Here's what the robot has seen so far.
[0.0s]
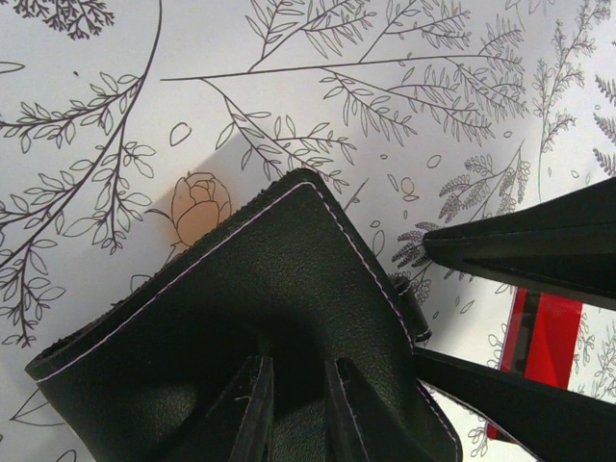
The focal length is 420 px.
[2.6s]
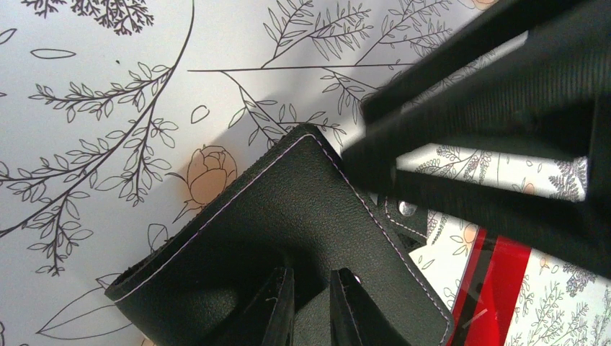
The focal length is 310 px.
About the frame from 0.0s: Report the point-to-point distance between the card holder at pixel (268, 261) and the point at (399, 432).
around 1.8 inches

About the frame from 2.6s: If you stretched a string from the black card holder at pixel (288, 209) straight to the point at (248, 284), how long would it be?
around 1.0 inches

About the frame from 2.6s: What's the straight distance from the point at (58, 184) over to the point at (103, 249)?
around 0.8 inches

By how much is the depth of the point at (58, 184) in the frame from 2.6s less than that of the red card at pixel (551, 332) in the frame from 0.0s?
4.3 inches

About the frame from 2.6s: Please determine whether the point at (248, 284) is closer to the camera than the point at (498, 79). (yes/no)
no

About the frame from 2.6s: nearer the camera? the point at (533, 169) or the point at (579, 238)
the point at (579, 238)

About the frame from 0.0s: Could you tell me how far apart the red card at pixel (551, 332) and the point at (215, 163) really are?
around 6.7 inches

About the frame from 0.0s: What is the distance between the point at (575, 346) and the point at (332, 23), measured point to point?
around 7.2 inches

